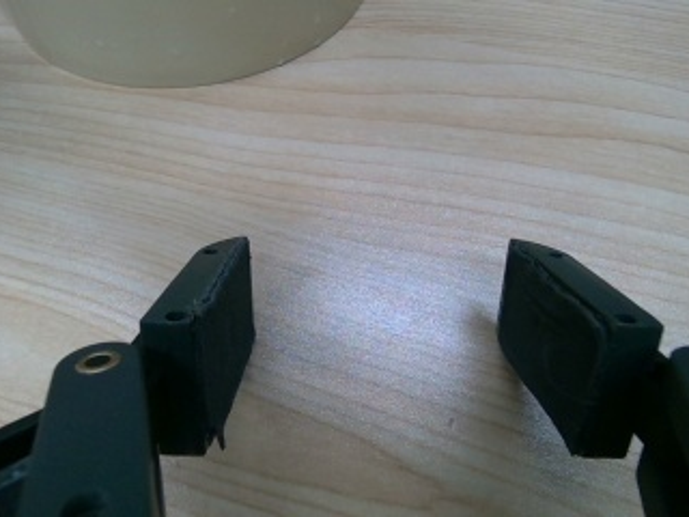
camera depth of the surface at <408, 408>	9.9 cm
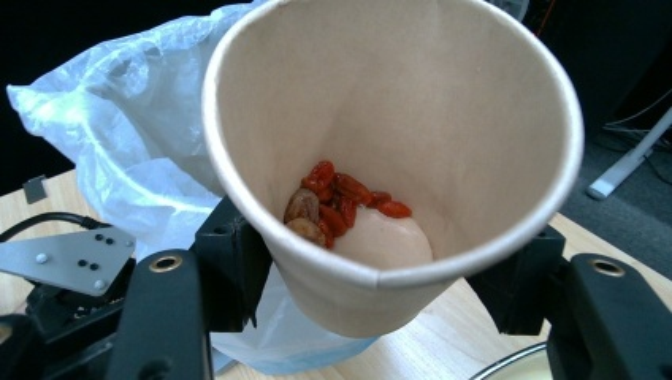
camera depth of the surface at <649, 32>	114.8 cm
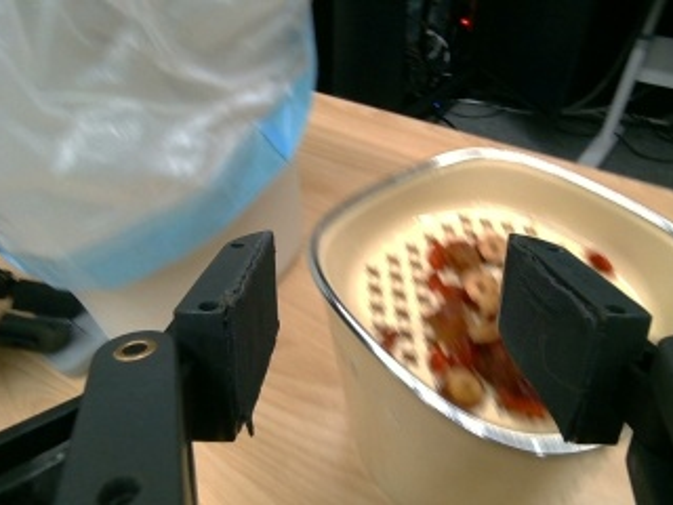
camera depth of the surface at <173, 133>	20.6 cm
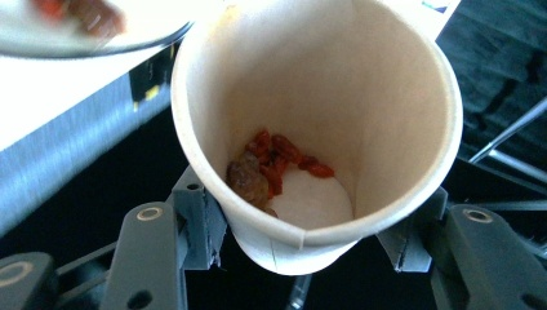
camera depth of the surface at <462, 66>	212.4 cm
